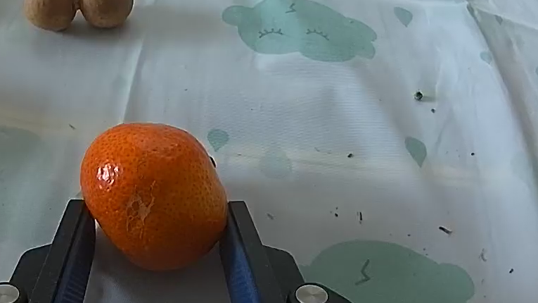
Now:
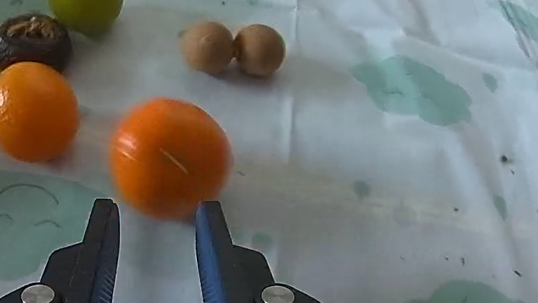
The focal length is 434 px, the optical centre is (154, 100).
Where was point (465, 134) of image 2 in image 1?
[365, 70]
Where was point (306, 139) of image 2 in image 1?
[152, 87]
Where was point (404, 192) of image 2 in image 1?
[276, 138]
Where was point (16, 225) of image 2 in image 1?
out of view
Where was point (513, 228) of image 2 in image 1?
[435, 175]
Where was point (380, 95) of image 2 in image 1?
[253, 36]
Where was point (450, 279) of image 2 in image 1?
[342, 240]
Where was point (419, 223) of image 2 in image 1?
[296, 172]
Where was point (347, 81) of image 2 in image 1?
[213, 25]
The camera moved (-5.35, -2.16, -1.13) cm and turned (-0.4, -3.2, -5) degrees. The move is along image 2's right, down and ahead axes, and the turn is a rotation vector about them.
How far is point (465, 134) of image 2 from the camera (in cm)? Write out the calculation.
In image 1: (365, 70)
Lens distortion: too large to triangulate
Depth by eye: about 17.1 cm
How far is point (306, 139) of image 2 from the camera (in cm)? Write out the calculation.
In image 1: (152, 87)
Lens distortion: too large to triangulate
Depth by eye: about 17.1 cm
